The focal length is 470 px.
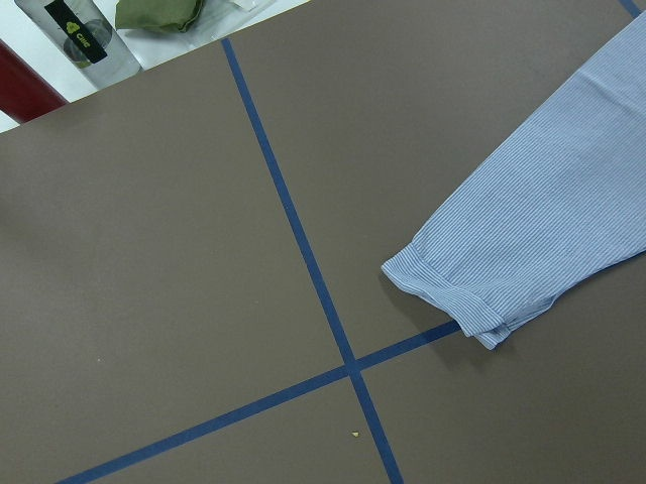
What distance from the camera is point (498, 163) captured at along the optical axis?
0.439 meters

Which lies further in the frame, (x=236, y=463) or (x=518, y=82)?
(x=518, y=82)

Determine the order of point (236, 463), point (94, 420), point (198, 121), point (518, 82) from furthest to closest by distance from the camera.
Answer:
point (198, 121), point (518, 82), point (94, 420), point (236, 463)

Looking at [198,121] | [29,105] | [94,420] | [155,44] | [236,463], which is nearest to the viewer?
[236,463]

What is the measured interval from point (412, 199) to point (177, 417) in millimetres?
289

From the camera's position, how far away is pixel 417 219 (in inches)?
17.16

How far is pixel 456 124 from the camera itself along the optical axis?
46.2 cm

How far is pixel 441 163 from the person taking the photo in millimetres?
450

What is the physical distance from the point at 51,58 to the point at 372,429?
65.3 centimetres

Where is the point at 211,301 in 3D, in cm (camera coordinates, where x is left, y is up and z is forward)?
(10.4, -5.3, 43.8)

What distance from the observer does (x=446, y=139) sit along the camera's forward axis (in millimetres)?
458

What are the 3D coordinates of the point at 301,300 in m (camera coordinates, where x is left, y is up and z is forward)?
(0.020, -0.051, 0.426)

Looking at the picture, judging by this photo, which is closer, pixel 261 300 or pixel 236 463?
pixel 236 463

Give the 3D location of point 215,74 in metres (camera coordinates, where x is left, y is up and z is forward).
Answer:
(0.121, 0.191, 0.526)

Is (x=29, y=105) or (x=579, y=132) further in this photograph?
(x=29, y=105)

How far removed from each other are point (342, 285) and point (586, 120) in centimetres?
27.8

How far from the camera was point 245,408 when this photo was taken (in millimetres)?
402

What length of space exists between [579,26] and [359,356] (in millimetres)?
401

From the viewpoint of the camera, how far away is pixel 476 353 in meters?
0.390

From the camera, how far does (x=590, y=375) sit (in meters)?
0.371

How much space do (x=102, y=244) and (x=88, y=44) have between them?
9.62 inches

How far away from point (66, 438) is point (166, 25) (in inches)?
20.68

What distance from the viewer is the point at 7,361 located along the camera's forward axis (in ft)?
1.470
